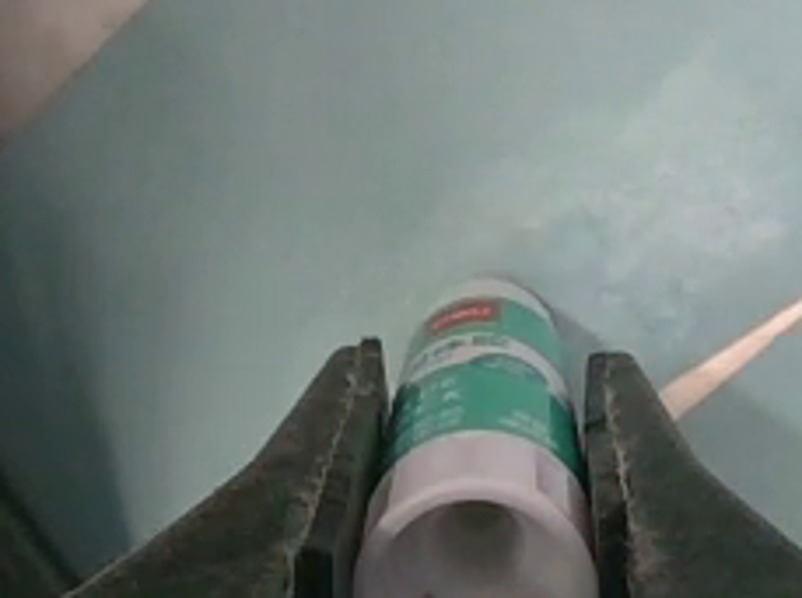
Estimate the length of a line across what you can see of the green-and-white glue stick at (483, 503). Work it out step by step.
Actual size ≈ 1.7 cm
Endpoints: (369, 503), (586, 503)
Apparent size = 586 − 369 = 217 px
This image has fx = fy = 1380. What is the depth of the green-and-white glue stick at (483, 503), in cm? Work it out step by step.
Distance = focal length × actual size ÷ apparent size = 1380 × 1.7 ÷ 217 = 10.8 cm
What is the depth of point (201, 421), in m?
0.184
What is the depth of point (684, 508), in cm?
9.8
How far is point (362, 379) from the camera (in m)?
0.136
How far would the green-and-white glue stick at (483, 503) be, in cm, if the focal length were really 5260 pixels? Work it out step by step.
Distance = focal length × actual size ÷ apparent size = 5260 × 1.7 ÷ 217 = 41.2 cm
